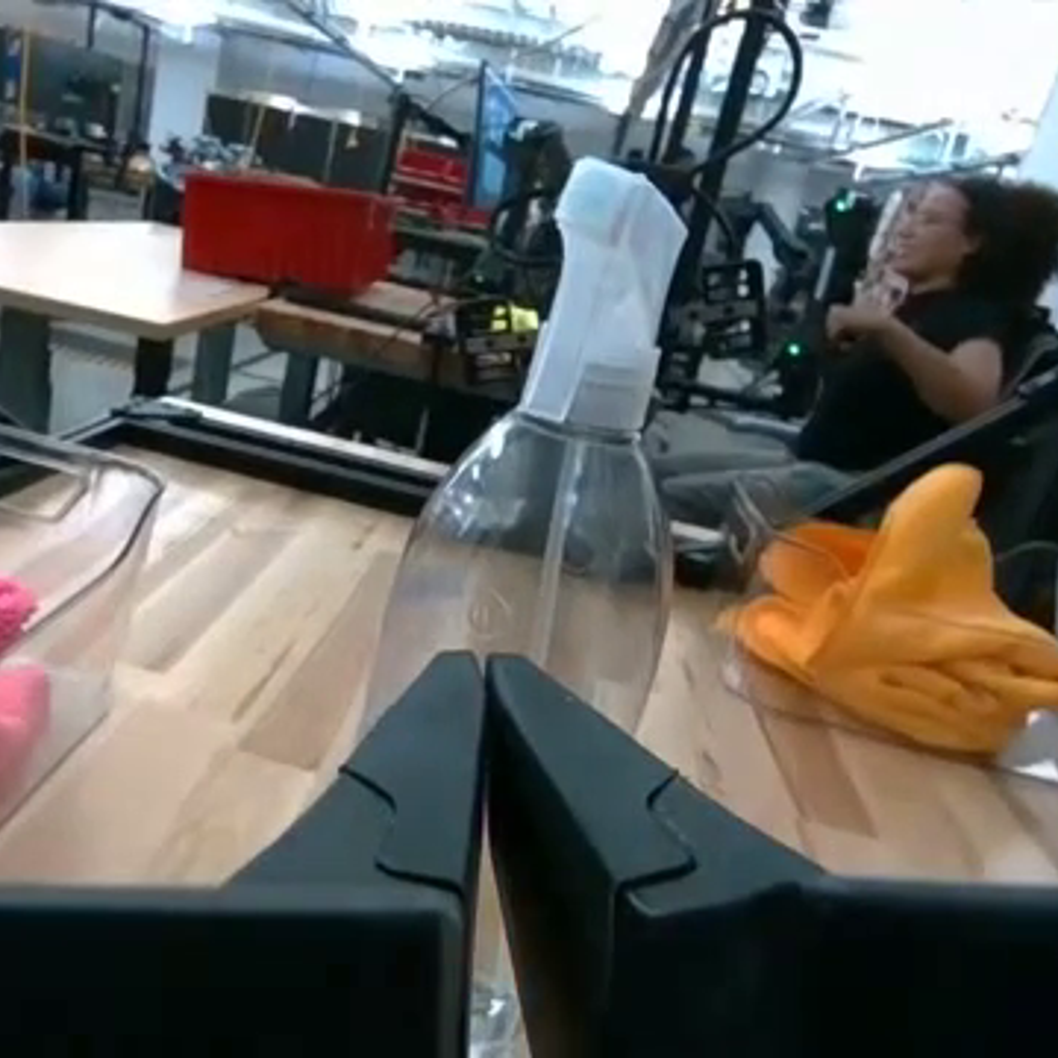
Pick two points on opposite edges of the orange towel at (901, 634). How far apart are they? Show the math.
True size ≈ 16.5 cm
Edge pixels: (840, 526), (967, 751)
Apparent size = √((967 − 840)² + (751 − 526)²) = 258 px
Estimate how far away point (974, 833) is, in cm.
47.7
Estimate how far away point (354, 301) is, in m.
2.007
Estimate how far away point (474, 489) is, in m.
0.247
